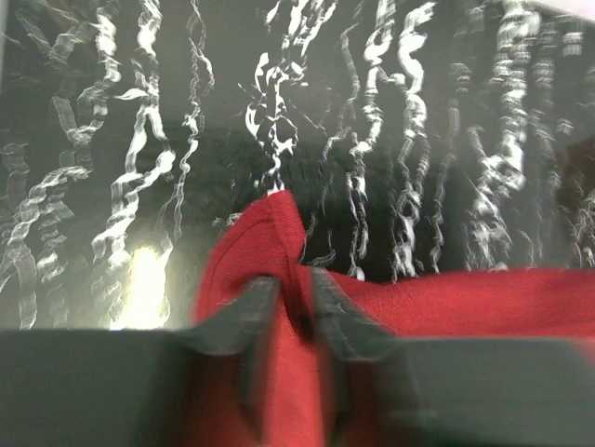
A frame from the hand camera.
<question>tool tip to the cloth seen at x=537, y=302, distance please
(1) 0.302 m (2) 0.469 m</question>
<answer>(1)</answer>
